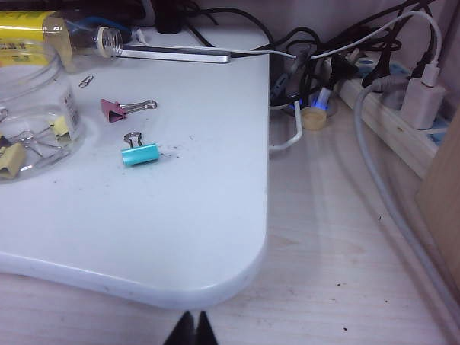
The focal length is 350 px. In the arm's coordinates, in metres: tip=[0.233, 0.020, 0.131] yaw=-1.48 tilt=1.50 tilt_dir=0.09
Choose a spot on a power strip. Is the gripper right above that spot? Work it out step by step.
Power strip: at (399, 135)
Where the gripper would land: below the image
Offset right in the image ~ 0.179 m
Offset up in the image ~ 0.271 m
Image right, in the arm's axes = (cos(yaw), sin(yaw)) = (cos(-1.48), sin(-1.48)) = (0.091, -0.996)
Image up, in the arm's axes = (-sin(yaw), cos(yaw)) = (0.996, 0.091)
Move = offset right * image right + offset up * image up = 0.179 * (0.091, -0.996) + 0.271 * (0.996, 0.091) = (0.286, -0.154) m
Goal = tip + move = (0.233, 0.020) + (0.286, -0.154) = (0.519, -0.134) m
Distance to move = sqrt(0.286**2 + (-0.154)**2) = 0.325 m
Lined up (within 0.02 m)? 0.325 >= 0.02, so no
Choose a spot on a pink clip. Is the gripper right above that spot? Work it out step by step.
Pink clip: at (113, 110)
Where the gripper would land: below the image
Offset right in the image ~ -0.101 m
Offset up in the image ~ 0.230 m
Image right, in the arm's axes = (cos(yaw), sin(yaw)) = (cos(-1.48), sin(-1.48)) = (0.091, -0.996)
Image up, in the arm's axes = (-sin(yaw), cos(yaw)) = (0.996, 0.091)
Move = offset right * image right + offset up * image up = -0.101 * (0.091, -0.996) + 0.230 * (0.996, 0.091) = (0.220, 0.122) m
Goal = tip + move = (0.233, 0.020) + (0.220, 0.122) = (0.453, 0.142) m
Distance to move = sqrt(0.220**2 + 0.122**2) = 0.252 m
Lined up (within 0.02 m)? 0.252 >= 0.02, so no
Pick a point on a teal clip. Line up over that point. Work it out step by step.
Teal clip: at (140, 154)
Where the gripper would land: below the image
Offset right in the image ~ -0.061 m
Offset up in the image ~ 0.161 m
Image right, in the arm's axes = (cos(yaw), sin(yaw)) = (cos(-1.48), sin(-1.48)) = (0.091, -0.996)
Image up, in the arm's axes = (-sin(yaw), cos(yaw)) = (0.996, 0.091)
Move = offset right * image right + offset up * image up = -0.061 * (0.091, -0.996) + 0.161 * (0.996, 0.091) = (0.155, 0.075) m
Goal = tip + move = (0.233, 0.020) + (0.155, 0.075) = (0.388, 0.095) m
Distance to move = sqrt(0.155**2 + 0.075**2) = 0.172 m
Lined up already (within 0.02 m)? 0.172 >= 0.02, so no
